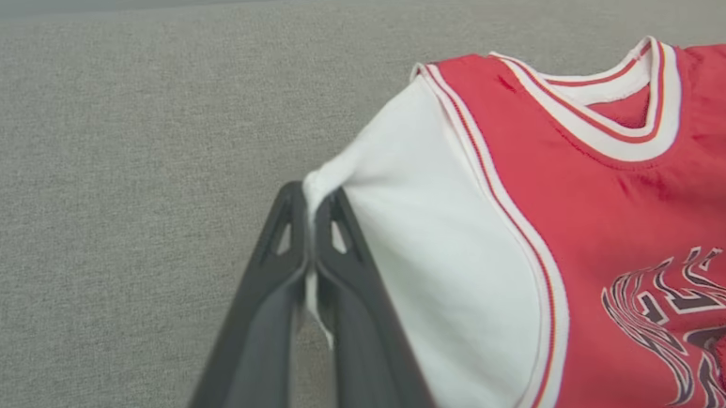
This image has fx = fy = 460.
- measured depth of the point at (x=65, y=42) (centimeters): 32.4
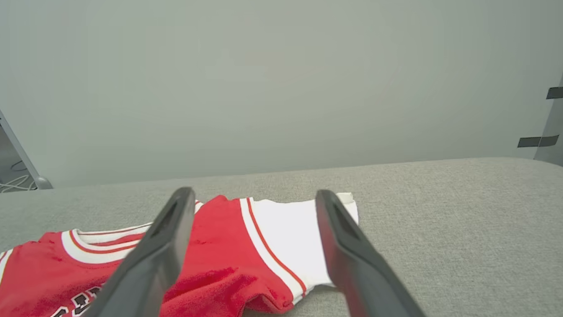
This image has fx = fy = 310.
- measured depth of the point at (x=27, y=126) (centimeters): 69.7
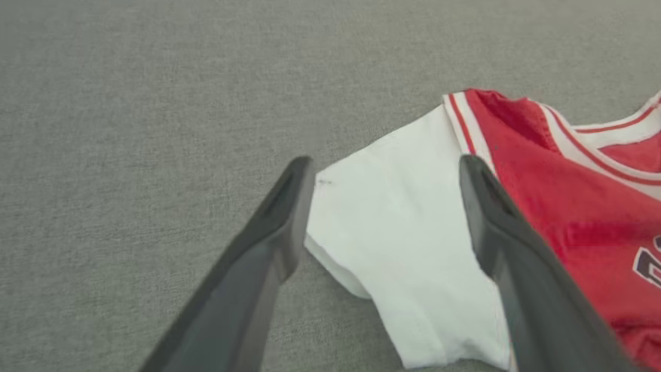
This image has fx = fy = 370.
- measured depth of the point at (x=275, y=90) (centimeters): 24.2
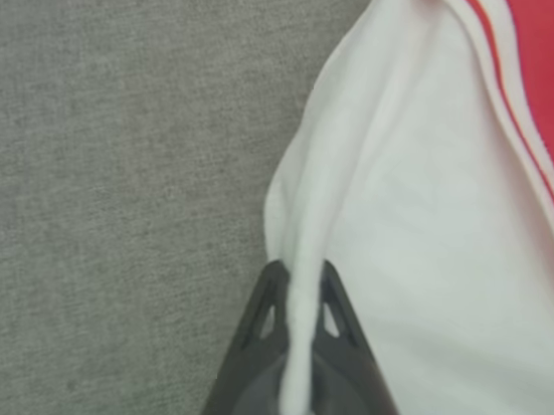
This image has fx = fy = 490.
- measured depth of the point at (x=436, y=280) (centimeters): 12.4
